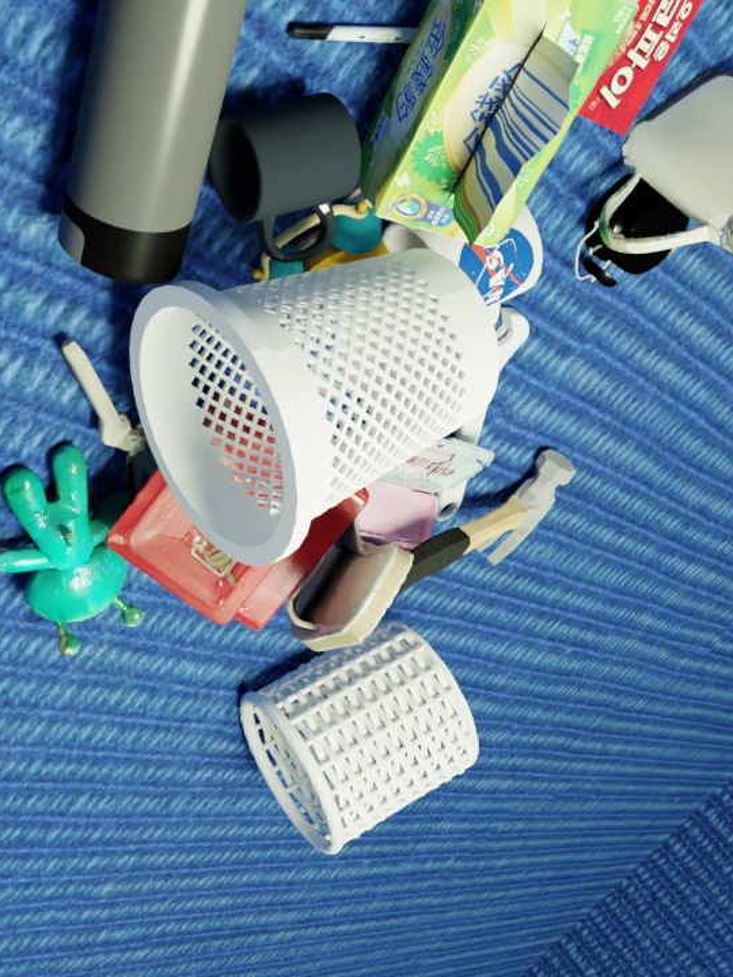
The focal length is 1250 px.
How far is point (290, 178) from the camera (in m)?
0.800
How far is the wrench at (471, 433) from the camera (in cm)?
121.8
